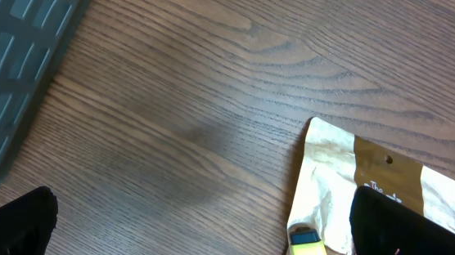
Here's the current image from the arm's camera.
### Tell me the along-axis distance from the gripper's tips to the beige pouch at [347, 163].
Estimated 11.2 cm.

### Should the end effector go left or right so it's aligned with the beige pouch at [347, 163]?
Right, no doubt.

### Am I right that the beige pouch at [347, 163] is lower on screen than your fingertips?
No.

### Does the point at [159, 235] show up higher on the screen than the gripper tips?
No.

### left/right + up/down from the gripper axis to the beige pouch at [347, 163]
Move the gripper 12.8 cm to the right and 7.0 cm down.

